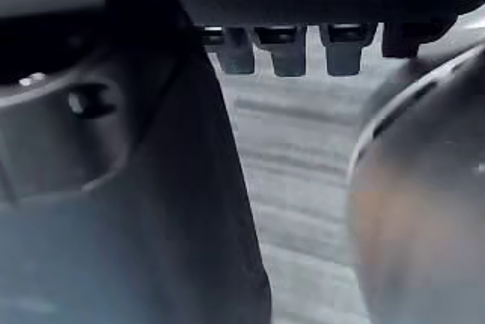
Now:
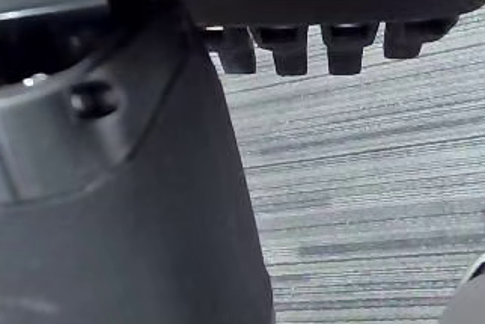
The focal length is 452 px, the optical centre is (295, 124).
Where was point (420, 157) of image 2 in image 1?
hidden
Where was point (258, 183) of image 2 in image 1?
hidden
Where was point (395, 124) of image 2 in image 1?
hidden
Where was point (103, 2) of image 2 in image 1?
on the gripper
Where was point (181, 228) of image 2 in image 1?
on the gripper
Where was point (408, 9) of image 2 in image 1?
on the gripper
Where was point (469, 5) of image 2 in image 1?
on the gripper
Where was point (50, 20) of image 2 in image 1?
on the gripper
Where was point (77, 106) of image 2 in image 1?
on the gripper
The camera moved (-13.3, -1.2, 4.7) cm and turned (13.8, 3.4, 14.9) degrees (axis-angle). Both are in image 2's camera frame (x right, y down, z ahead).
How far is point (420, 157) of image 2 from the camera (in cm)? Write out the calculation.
Same point in image 1: hidden, so can't triangulate
Depth ≈ 56.2 cm
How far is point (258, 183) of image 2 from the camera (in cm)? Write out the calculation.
Same point in image 1: hidden, so can't triangulate
Depth ≈ 62.4 cm
